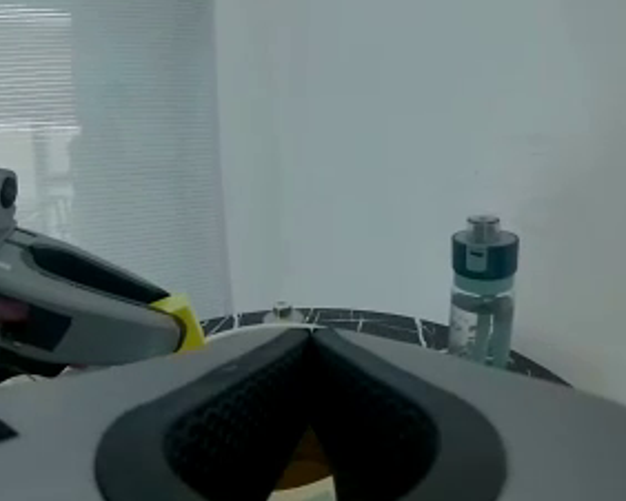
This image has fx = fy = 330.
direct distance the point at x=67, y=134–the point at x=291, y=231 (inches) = 40.0
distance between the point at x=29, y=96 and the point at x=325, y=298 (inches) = 55.9
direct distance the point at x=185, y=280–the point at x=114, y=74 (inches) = 37.4
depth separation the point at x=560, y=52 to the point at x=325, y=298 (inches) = 32.3
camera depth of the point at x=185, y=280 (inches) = 59.3
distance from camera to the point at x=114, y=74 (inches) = 44.7
